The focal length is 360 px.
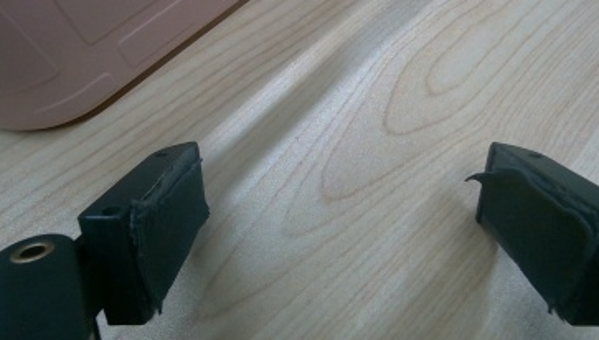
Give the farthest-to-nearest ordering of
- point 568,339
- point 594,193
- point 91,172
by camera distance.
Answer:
point 91,172, point 568,339, point 594,193

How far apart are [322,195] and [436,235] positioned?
0.034 metres

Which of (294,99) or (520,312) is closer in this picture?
(520,312)

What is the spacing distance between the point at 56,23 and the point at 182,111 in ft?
0.130

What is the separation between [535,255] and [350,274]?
0.044 metres

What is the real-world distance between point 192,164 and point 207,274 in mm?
31

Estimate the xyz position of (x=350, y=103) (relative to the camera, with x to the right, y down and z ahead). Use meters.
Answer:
(0.017, -0.022, 0.118)

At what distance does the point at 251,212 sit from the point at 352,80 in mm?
56

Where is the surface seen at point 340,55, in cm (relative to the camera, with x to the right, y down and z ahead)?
(1.5, -4.1, 12.6)

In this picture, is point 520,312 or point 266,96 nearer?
point 520,312

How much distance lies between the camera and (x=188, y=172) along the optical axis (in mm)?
83

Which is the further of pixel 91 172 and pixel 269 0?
pixel 269 0

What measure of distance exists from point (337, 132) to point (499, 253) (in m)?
0.058

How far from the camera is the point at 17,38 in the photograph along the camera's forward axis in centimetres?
8.6

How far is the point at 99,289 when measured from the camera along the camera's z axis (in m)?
0.064

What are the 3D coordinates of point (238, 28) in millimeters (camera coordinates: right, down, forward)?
(-22, -52, 133)

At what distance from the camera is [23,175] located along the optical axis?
11.1 centimetres

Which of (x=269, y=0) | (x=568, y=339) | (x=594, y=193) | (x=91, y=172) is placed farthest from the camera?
(x=269, y=0)

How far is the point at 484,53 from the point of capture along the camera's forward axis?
12.5cm

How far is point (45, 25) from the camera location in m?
0.087

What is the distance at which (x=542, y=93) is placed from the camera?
117 millimetres

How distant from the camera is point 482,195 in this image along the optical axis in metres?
0.094

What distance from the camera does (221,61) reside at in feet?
0.415
